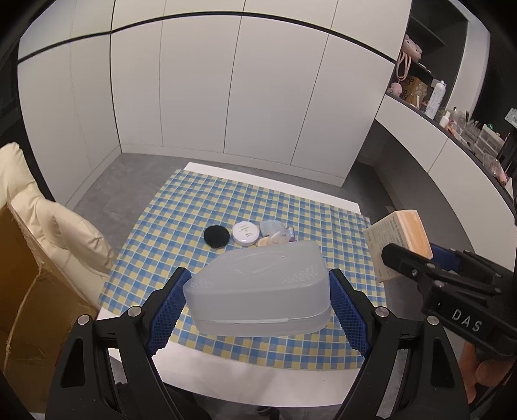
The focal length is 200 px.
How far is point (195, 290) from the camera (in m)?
0.10
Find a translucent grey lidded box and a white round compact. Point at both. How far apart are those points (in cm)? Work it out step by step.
Translucent grey lidded box: at (258, 288), depth ~ 9.2 cm
White round compact: at (246, 233), depth ~ 40.8 cm
Offset in the image plane ~ 2.4 cm
Depth offset = 40.8 - 9.2 = 31.6 cm
Straight-line distance = sqrt(offset in the image plane**2 + depth offset**2) = sqrt(2.4**2 + 31.6**2) = 31.7 cm
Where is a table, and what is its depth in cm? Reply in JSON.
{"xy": [226, 378], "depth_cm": 23.2}
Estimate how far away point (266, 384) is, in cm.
23.2
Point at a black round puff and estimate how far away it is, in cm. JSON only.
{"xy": [217, 236], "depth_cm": 39.8}
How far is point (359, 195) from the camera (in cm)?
141.1
